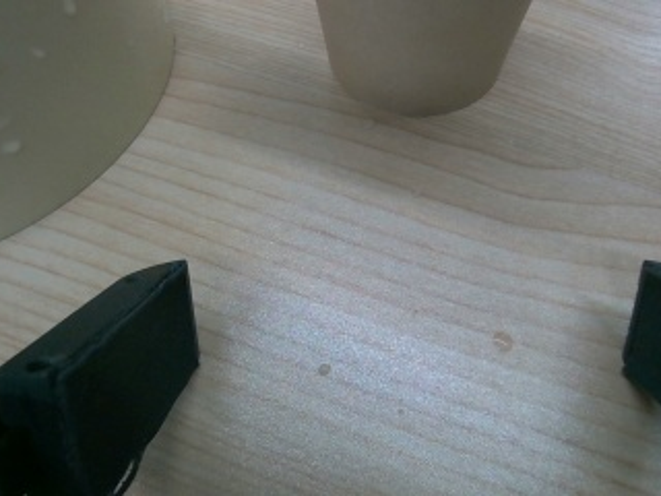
[request] what depth is the bench at column 430, row 238 at
A: 0.107 meters B: 0.034 meters C: 0.060 meters D: 0.191 meters
[reply] A
[request] the depth at the cup at column 420, row 52?
A: 0.103 meters B: 0.318 meters C: 0.181 meters
[reply] A
[request] Has the spot at column 507, row 428 got more than 0.21 meters of space between it and the camera?
A: No B: Yes
[reply] A
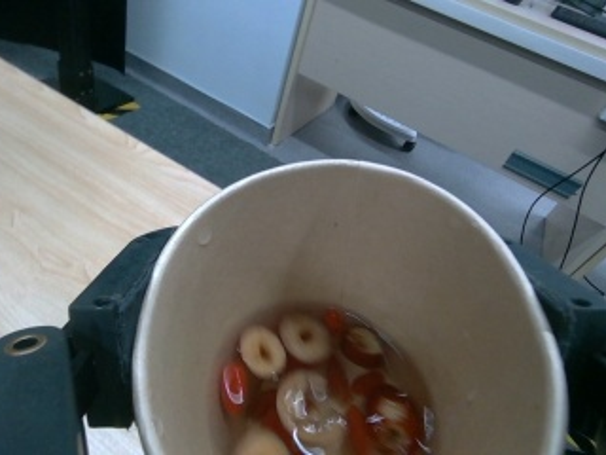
[request] what depth is the paper cup at column 345, row 313 at
A: 0.123 meters B: 0.179 meters
[reply] A
[request] the depth at the spot at column 245, row 279?
A: 0.023 meters B: 0.011 meters C: 0.048 meters D: 0.099 meters
[reply] D
[request] Has the spot at column 69, row 298 got more than 0.2 meters of space between it and the camera?
A: Yes B: No
[reply] A
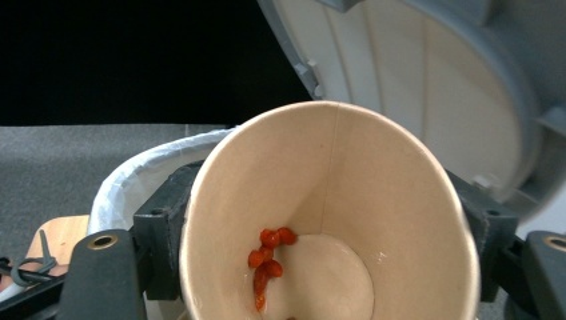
[request] what depth is the spot at column 491, row 58 at
A: 0.045 meters B: 0.084 meters
[reply] B
[request] the depth at the spot at column 390, row 80?
A: 0.157 meters B: 0.019 meters C: 0.077 meters D: 0.038 meters
[reply] A
[request] Has the spot at column 469, row 110 got more than 0.2 meters of space between it and the camera?
A: No B: Yes
[reply] A
